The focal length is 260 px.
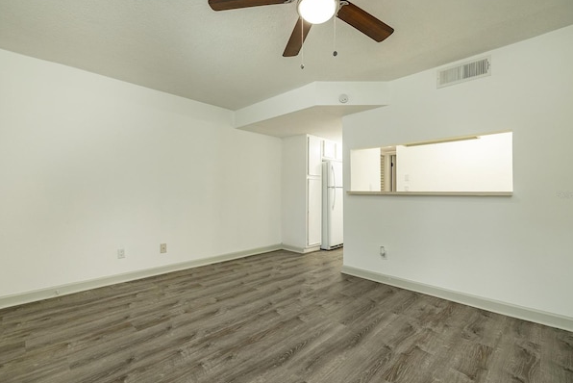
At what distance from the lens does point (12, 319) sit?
2183mm

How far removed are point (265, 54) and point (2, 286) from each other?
3.36 metres

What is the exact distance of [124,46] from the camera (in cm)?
239

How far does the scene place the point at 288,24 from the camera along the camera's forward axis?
6.78 feet

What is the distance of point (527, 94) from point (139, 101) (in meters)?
4.14

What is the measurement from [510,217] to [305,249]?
2974mm

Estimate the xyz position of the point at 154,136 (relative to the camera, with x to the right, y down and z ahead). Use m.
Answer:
(-1.77, -0.74, 3.39)

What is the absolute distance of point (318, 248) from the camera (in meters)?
4.93

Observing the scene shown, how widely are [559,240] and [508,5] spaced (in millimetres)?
1884

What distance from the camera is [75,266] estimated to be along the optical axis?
277cm

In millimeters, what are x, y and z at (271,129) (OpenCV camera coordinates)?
(-258, -1059, 4375)

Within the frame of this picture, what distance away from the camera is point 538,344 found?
6.10 ft

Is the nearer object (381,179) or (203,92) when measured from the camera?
(203,92)

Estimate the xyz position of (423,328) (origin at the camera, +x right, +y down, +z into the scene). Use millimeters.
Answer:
(1112, 1114, 2071)

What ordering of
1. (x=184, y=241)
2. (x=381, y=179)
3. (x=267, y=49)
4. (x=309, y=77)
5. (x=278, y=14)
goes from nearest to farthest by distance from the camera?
(x=278, y=14) < (x=267, y=49) < (x=309, y=77) < (x=184, y=241) < (x=381, y=179)

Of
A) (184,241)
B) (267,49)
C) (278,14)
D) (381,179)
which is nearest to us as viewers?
(278,14)

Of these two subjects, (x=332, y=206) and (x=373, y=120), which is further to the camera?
(x=332, y=206)

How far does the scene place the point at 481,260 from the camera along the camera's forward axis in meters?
2.49

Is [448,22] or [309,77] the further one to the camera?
[309,77]

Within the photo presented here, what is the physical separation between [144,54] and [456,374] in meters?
3.59

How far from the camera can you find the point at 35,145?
101 inches

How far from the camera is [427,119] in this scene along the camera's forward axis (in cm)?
284

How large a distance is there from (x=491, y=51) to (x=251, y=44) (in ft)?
7.44
